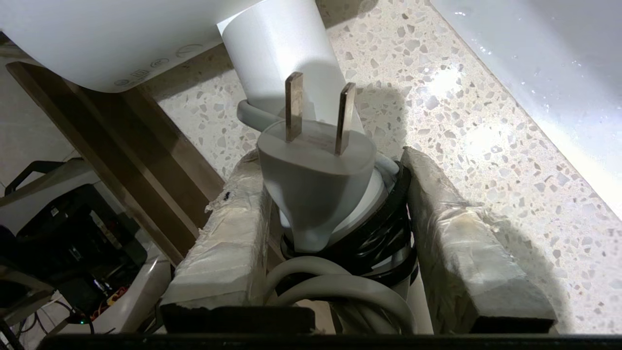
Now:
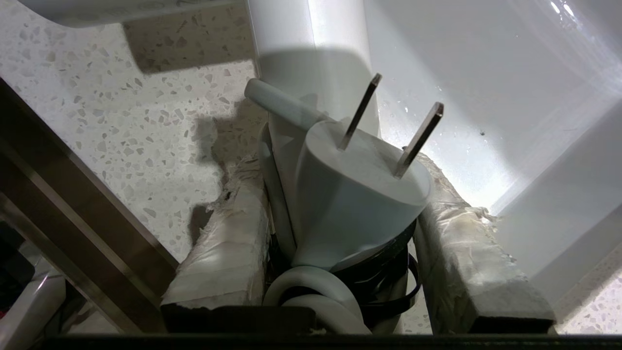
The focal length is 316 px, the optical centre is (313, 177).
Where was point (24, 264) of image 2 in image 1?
[139, 249]
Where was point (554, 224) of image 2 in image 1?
out of view
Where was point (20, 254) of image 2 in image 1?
[136, 240]
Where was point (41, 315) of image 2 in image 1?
[152, 294]
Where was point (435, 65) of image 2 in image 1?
[573, 35]
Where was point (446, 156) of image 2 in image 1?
[589, 146]
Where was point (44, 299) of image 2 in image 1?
[154, 280]
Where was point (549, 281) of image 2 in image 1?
out of view
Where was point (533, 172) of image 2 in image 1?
out of view
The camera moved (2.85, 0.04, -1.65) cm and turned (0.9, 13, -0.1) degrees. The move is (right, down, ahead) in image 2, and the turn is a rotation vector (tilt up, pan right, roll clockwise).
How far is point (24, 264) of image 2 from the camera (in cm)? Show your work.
Match in image 1: (139, 249)
Lens distortion: small
Without the rotation = (139, 249) rotated by (-0.9, -13, 0.1) degrees = (29, 267)
Parallax in x = 29 − 24 = 5 px, too small to triangulate
Depth ≈ 70.8 cm
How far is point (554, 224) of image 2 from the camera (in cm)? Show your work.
Match in image 1: out of view, so can't triangulate
Depth ≈ 26.0 cm
